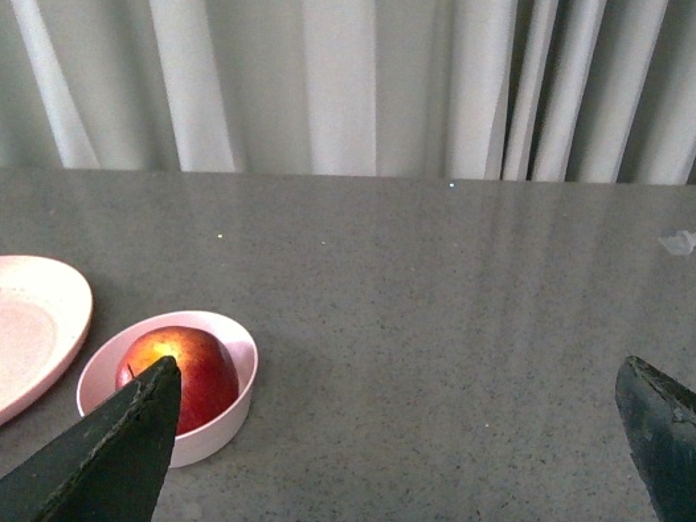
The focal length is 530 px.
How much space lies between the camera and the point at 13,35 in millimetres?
682

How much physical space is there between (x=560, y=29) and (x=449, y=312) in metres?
0.36

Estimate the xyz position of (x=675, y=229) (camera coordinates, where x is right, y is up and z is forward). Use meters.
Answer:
(0.385, 0.037, 0.609)

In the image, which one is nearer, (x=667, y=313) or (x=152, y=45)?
(x=667, y=313)

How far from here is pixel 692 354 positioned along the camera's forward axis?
17.12 inches

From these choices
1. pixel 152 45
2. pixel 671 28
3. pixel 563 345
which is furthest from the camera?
pixel 152 45

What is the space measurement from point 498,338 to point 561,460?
122 millimetres

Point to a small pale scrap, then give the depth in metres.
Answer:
[684, 241], 0.585 metres

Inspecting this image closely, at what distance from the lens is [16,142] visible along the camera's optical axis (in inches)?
31.32

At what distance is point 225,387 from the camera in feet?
1.17

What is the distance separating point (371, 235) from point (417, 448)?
290 mm

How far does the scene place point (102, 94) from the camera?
0.70 meters

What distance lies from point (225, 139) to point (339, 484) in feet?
1.71

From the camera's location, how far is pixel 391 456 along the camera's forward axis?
360 millimetres

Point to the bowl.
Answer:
(225, 423)

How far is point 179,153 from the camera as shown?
0.75m

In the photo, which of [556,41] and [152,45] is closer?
[556,41]

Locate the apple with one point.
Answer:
(187,370)

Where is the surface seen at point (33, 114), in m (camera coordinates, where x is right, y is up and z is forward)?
(-0.452, 0.211, 0.754)

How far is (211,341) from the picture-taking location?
1.192 ft
